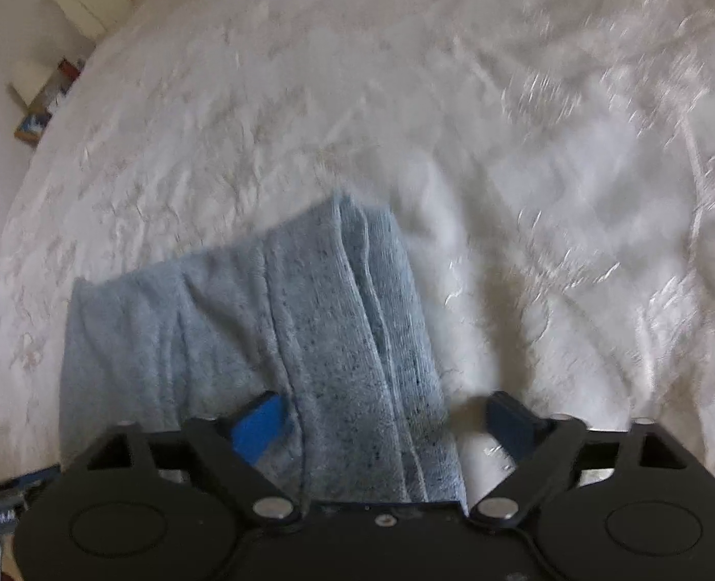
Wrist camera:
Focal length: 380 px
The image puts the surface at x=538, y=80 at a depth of one hundred ninety-seven millimetres.
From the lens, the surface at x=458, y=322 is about one hundred sixty-three millimetres away.
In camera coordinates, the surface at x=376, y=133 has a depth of two hundred twenty-six millimetres.
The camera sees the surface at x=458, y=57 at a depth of two hundred thirty millimetres.
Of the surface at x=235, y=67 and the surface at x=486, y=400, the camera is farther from the surface at x=235, y=67.
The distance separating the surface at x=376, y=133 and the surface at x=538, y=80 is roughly one hundred eleven millimetres.
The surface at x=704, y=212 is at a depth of one hundred thirty-two millimetres.
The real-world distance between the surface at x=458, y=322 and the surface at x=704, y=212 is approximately one hundred forty-six millimetres.
